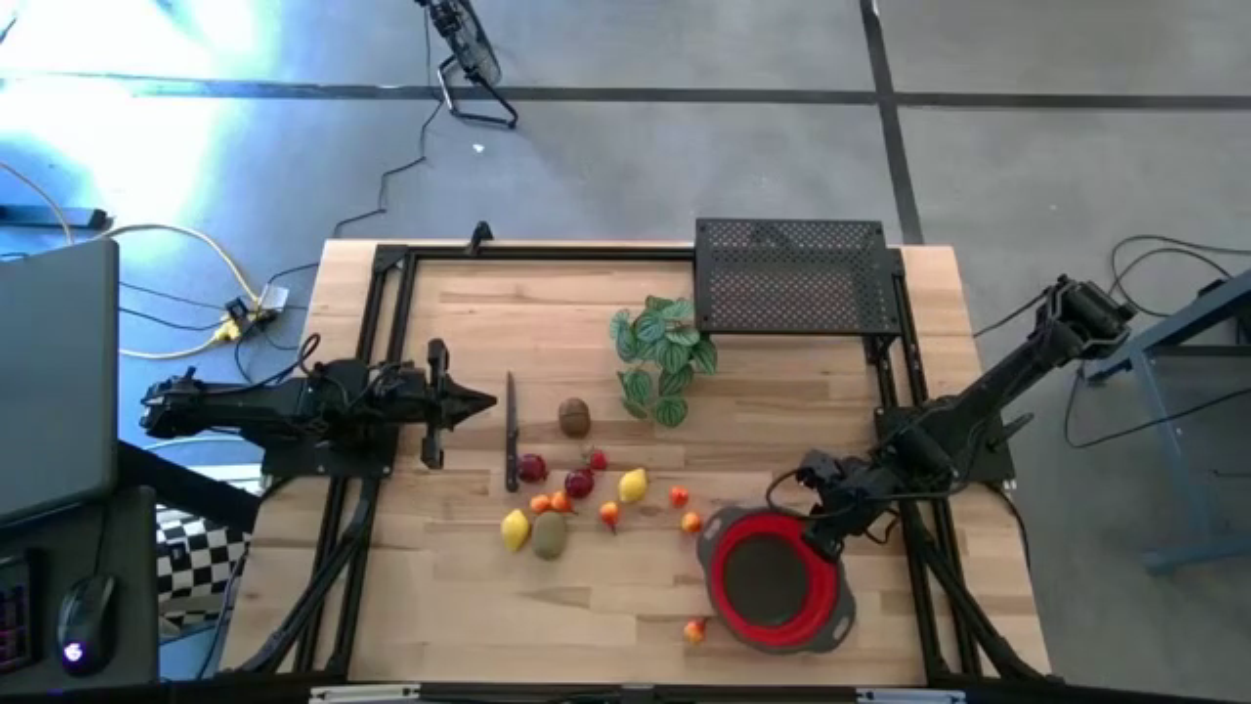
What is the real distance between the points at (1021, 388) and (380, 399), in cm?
80.1
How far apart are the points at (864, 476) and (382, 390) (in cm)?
64.8
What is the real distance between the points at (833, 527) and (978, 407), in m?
0.236
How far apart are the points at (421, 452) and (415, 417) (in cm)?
4.9
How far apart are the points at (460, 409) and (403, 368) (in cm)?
9.9
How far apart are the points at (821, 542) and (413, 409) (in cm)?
56.2
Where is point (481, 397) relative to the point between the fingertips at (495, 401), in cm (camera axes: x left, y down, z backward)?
1.8, -0.6, 0.8
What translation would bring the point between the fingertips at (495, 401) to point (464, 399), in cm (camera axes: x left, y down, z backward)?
4.4, -0.3, 0.2
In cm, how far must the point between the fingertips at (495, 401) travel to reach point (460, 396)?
5.0
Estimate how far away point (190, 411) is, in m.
0.860
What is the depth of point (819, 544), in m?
0.799
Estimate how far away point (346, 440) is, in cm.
91.2
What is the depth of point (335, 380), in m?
0.789
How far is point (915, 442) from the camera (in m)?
0.732
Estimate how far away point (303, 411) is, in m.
0.847
